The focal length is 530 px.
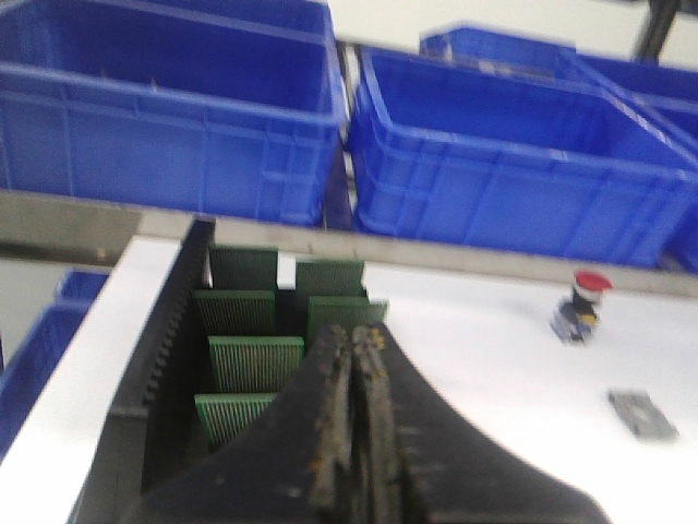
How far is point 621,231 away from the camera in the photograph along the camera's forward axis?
0.693 metres

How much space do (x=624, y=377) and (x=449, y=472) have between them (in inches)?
22.42

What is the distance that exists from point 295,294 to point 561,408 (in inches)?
10.39

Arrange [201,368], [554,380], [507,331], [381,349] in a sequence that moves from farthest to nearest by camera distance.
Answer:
[507,331] > [554,380] > [201,368] > [381,349]

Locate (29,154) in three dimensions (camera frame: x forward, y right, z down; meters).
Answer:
(0.574, -0.341, -0.089)

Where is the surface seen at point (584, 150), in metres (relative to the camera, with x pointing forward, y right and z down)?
(0.930, 0.404, -0.151)

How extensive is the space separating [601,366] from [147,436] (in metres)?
0.465

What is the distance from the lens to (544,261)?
699 mm

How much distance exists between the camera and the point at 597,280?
57.4 centimetres

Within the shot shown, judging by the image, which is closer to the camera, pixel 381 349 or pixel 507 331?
pixel 381 349

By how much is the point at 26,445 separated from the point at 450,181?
0.476 metres

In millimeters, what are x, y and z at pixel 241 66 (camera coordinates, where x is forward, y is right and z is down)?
(830, -167, -265)

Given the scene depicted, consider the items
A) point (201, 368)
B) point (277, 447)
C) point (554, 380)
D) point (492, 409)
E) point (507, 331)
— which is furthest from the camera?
point (507, 331)

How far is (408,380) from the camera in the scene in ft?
0.306

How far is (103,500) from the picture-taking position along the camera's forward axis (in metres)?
0.296

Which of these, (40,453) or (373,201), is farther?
(373,201)

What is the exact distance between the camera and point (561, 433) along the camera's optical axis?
46.0 cm

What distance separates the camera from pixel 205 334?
44.1cm

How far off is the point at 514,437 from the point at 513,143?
61.1cm

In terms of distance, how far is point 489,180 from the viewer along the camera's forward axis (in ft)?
2.070

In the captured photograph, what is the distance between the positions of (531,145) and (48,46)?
0.779 m

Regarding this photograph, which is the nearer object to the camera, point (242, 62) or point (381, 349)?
point (381, 349)

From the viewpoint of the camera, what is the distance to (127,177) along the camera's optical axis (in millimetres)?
599
